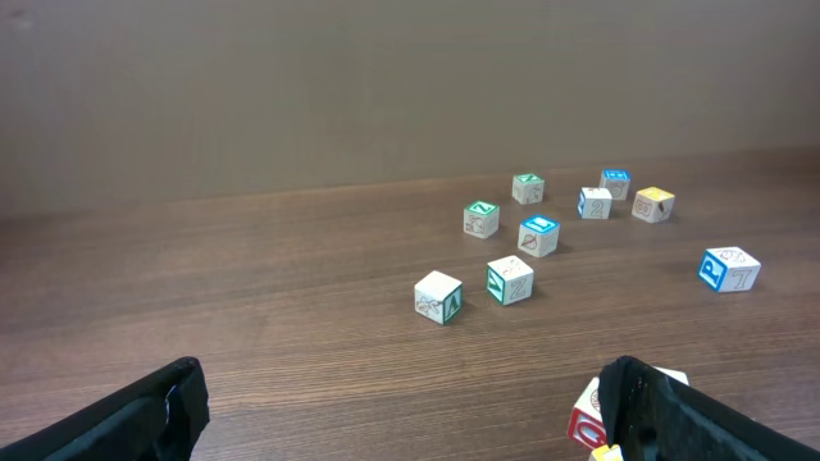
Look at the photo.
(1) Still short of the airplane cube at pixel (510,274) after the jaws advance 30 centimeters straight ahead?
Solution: No
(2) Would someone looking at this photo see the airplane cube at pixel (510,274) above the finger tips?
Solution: Yes
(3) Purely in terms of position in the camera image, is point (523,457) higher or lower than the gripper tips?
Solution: Lower
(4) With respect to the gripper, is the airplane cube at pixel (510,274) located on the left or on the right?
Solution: right
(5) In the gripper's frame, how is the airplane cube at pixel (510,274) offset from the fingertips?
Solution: Right 8.5 centimeters, then down 11.9 centimeters, then forward 23.5 centimeters
